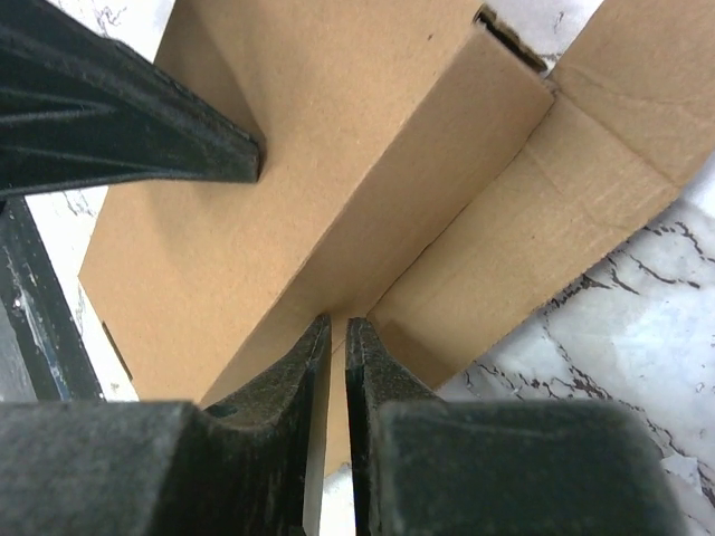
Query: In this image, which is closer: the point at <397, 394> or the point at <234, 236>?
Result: point at <397, 394>
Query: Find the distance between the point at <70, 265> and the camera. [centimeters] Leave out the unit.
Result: 34
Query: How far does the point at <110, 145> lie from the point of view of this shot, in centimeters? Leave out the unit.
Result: 11
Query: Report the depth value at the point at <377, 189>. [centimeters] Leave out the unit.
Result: 11
